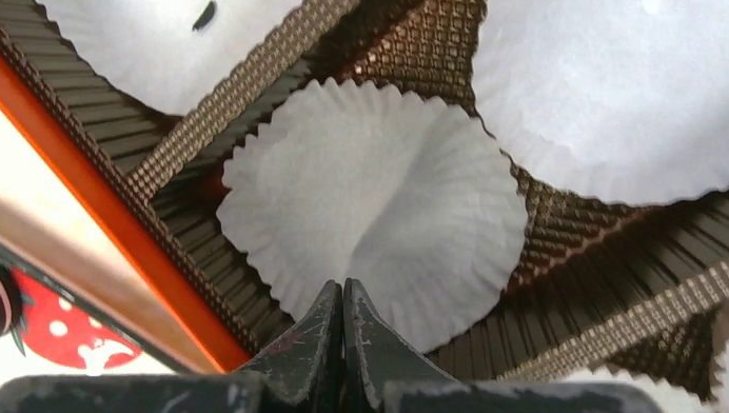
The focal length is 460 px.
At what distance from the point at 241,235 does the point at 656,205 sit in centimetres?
12.9

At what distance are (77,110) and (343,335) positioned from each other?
0.111 metres

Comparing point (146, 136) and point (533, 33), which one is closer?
point (533, 33)

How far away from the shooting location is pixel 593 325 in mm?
116

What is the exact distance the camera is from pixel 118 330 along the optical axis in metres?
0.182

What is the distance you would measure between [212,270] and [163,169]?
3.7 cm

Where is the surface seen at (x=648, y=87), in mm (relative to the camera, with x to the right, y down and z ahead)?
(76, -32, 124)

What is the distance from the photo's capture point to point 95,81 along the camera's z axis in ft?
0.518

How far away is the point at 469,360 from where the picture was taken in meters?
0.137

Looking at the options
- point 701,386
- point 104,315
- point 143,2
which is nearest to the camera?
point 701,386

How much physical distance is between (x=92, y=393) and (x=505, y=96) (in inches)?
4.98

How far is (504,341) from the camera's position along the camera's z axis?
13.5 centimetres

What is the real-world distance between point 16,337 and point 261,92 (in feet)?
0.641

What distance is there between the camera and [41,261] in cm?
20.0

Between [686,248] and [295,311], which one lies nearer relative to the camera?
[686,248]

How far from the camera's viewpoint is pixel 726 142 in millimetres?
118

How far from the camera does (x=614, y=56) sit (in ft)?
0.408

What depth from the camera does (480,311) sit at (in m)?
0.146

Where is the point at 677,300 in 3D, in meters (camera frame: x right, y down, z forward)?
(0.074, 0.022, 0.107)

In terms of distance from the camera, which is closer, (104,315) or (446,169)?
(446,169)

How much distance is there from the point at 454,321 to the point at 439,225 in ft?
0.106

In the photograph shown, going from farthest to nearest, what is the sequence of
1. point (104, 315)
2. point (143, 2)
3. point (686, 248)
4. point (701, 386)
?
1. point (104, 315)
2. point (143, 2)
3. point (701, 386)
4. point (686, 248)

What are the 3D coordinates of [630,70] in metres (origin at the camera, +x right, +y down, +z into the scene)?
(0.071, -0.037, 0.124)
